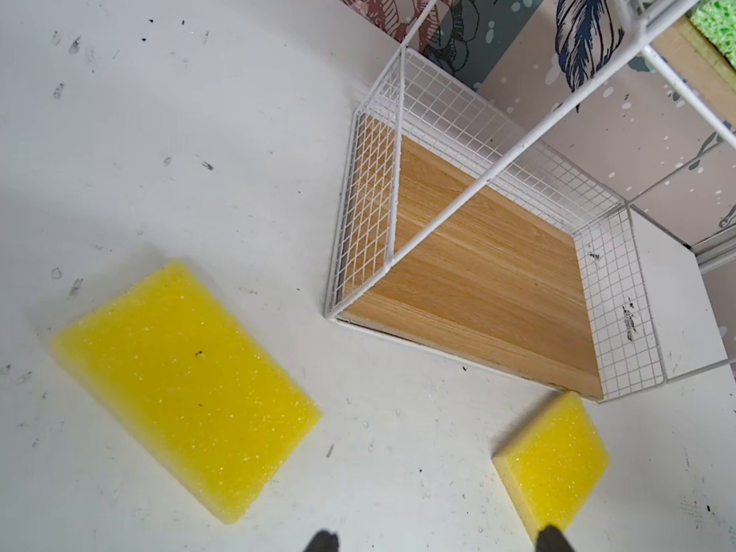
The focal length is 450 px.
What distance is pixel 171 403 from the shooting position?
9.18 inches

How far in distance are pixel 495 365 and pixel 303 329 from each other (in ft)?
0.542

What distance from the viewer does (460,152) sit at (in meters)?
0.487

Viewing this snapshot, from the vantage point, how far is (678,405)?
20.27 inches

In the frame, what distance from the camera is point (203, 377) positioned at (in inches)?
9.64

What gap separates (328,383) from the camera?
301 mm

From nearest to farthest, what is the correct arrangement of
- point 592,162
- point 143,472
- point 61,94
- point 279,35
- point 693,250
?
point 143,472 < point 61,94 < point 279,35 < point 592,162 < point 693,250

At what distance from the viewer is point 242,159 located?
0.344 m

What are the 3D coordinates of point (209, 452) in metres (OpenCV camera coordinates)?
(-0.075, 0.081, 0.232)

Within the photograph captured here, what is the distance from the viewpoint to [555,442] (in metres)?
0.352

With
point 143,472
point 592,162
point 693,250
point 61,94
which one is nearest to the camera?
point 143,472

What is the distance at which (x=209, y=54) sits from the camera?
0.369 meters

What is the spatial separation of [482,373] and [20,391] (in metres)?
0.293

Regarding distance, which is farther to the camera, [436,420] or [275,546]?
[436,420]

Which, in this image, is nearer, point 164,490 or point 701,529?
point 164,490

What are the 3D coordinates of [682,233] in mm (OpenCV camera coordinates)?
(587, -74, 762)

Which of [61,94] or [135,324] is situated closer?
[135,324]

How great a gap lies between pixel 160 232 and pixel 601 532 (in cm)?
40.9

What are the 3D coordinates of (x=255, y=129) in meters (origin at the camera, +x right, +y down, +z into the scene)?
(-0.080, -0.102, 0.360)

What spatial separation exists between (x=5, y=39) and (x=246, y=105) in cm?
13.4

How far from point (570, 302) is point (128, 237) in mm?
395

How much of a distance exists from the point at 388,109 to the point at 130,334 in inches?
12.10

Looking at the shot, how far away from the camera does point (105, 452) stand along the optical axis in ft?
0.764
